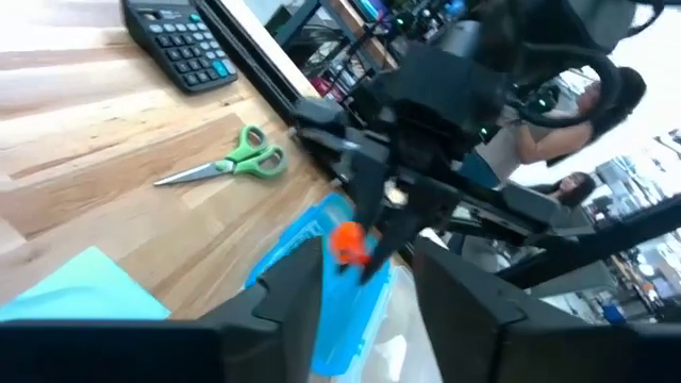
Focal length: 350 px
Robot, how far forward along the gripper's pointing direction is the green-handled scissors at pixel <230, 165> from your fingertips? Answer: Roughly 0.303 m.
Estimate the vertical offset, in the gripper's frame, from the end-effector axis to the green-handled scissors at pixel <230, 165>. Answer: Move 0.052 m down.
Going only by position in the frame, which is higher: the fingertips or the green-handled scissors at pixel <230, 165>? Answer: The green-handled scissors at pixel <230, 165> is higher in the frame.
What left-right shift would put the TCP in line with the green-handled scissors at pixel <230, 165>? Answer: Close to 0.146 m left.
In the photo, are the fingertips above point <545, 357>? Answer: Yes.
